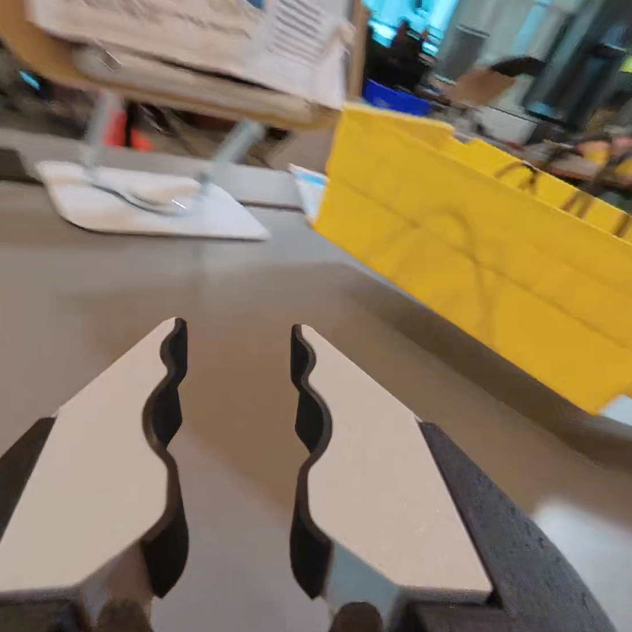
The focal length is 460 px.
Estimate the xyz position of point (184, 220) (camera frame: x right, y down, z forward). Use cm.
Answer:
(-14.9, -10.0, 50.1)

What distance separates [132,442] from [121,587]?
28mm

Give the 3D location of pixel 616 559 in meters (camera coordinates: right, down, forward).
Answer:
(0.176, 0.149, 0.290)

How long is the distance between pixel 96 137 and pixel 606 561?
526mm

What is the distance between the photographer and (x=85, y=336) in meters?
0.288

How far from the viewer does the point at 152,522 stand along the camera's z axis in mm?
65

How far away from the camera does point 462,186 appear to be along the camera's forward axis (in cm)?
34.5

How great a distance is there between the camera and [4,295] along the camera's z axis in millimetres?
292

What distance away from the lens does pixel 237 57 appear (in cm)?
41.1

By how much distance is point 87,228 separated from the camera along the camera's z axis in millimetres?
410

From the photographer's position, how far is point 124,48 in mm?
349

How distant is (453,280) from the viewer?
0.366m

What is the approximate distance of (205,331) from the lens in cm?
34.3

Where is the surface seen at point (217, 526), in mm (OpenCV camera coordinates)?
(-49, 103, 206)
